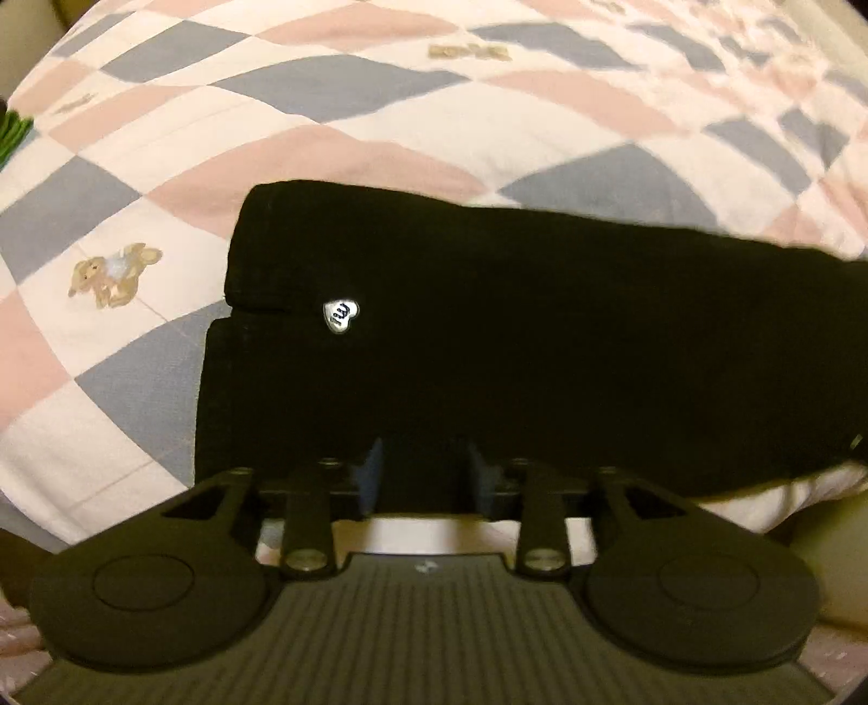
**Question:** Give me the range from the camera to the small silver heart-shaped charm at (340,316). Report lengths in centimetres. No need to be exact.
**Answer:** 18 centimetres

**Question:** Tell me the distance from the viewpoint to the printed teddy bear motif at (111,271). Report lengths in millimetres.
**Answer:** 197 millimetres

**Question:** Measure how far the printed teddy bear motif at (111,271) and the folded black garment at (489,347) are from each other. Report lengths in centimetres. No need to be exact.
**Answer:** 23 centimetres

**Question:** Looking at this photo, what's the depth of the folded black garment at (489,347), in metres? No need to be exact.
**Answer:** 0.19 metres

